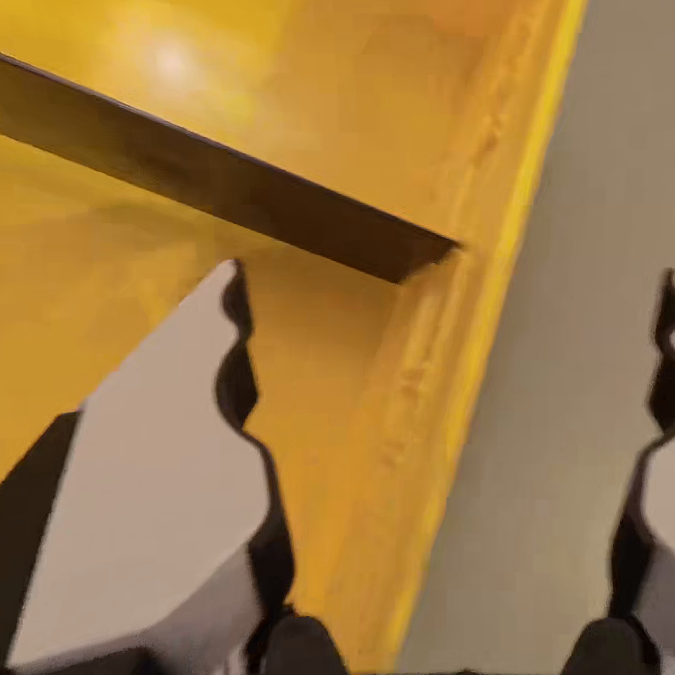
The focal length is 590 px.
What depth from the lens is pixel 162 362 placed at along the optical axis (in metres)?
0.104

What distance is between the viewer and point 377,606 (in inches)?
6.42

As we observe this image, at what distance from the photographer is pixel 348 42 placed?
0.903ft

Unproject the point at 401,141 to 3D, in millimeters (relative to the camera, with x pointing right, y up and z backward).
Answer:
(33, 92, -272)

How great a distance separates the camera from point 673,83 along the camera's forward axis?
29.3cm

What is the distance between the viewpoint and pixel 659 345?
11.1cm

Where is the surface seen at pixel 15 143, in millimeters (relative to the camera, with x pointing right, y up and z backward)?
(-120, 76, -257)

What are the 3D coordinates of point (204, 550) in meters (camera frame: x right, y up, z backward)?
(-0.014, -0.024, -0.072)

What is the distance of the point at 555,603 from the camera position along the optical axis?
0.837 ft

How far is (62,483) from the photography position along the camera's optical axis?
84 mm

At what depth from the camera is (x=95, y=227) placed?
25.6 centimetres

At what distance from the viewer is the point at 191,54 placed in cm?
26.8
